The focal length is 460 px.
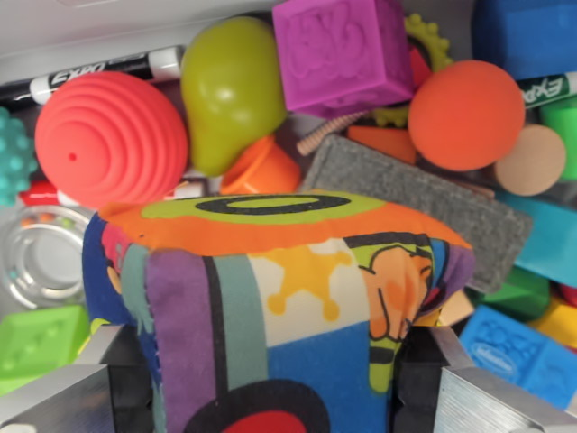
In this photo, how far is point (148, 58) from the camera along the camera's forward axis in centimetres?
27.3

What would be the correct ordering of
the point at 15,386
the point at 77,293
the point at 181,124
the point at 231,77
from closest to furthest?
the point at 231,77 → the point at 181,124 → the point at 15,386 → the point at 77,293

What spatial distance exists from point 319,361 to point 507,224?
0.21 m

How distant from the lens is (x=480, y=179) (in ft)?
0.99

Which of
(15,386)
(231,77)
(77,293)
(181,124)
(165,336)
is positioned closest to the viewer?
(165,336)

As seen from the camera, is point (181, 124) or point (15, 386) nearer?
point (181, 124)

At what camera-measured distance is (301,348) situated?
82 millimetres

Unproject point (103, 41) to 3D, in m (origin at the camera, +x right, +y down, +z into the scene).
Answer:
(-0.101, -0.101, 0.276)

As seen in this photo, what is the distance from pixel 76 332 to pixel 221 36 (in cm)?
19.9

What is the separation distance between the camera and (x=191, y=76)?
246 millimetres

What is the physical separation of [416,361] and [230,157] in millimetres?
198

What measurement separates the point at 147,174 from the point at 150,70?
0.06 m

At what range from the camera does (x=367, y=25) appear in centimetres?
22.4

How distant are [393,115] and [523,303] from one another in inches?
5.56

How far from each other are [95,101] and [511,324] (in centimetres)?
25.4

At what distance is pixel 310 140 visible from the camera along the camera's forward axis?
11.85 inches

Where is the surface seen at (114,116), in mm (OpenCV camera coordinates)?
(-84, -53, 244)

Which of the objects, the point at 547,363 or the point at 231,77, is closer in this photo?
the point at 231,77

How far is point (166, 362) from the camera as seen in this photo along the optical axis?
7.8 centimetres

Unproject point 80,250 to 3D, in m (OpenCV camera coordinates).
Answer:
(-0.135, 0.014, 0.331)

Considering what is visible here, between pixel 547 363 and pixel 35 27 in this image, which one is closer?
pixel 35 27

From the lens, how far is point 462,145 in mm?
250

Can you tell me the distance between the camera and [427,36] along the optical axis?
27.4cm
